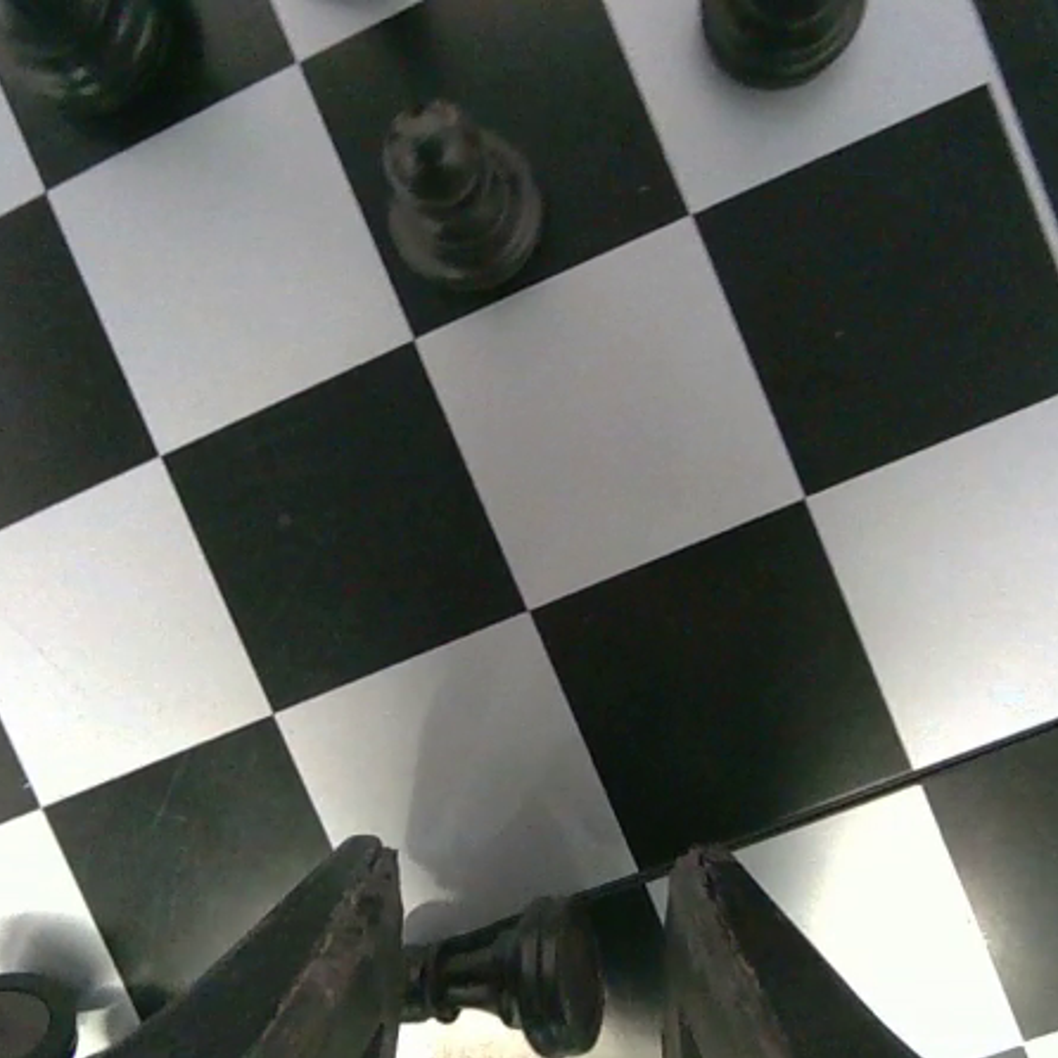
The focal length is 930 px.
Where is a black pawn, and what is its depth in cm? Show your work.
Pixel: (765, 41)
Opposite edges: (710, 43), (848, 43)
Size in pixels = 848 - 710 = 138 px
True size ≈ 1.3 cm
Distance from the camera = focal length * true size / size in pixels = 930 * 1.3 / 138 = 8.8 cm
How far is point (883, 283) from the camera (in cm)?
9.4
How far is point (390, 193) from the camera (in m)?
0.10
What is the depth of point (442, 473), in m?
0.10
